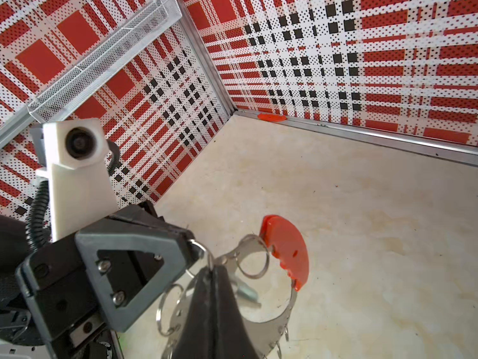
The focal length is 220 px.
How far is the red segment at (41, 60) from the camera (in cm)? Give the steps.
Physical span ≈ 6.6 cm
Edges: (30, 71), (51, 52)
Span in pixels = √((51 - 30)² + (71 - 52)²) = 28 px
Distance from the camera = focal length · physical span / span in pixels = 220 · 6.6 / 28 = 51.9 cm
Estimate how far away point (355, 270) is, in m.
0.377
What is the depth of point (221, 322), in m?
0.065
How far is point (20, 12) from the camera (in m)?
0.488
